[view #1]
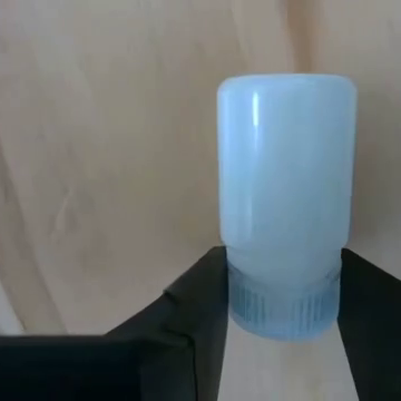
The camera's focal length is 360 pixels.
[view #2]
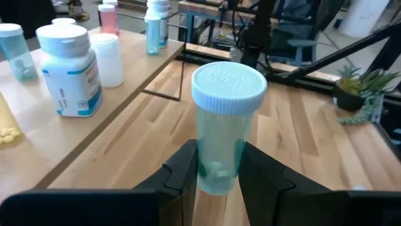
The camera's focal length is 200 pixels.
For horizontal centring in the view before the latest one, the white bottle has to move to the left.
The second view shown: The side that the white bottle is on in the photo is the left.
